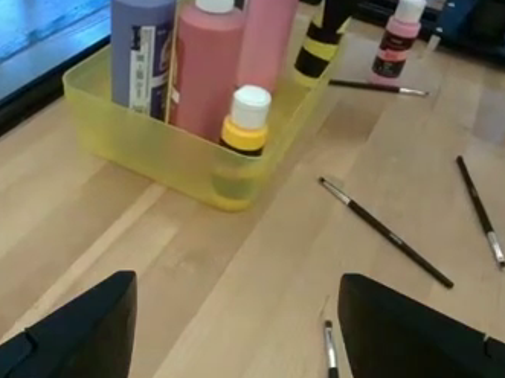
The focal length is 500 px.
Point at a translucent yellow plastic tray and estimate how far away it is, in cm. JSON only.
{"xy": [221, 177], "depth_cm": 38.1}
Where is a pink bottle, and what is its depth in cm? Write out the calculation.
Location: (211, 20)
Edge pixels: (176, 49), (239, 58)
Span in pixels = √((239 − 176)² + (58 − 49)²) = 64 px
Actual span ≈ 4.7 cm
Distance = focal length × actual span / span in pixels = 500 × 4.7 / 64 = 36.7 cm
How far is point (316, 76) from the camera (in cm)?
49.2
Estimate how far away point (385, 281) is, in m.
0.374
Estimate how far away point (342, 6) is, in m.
0.432
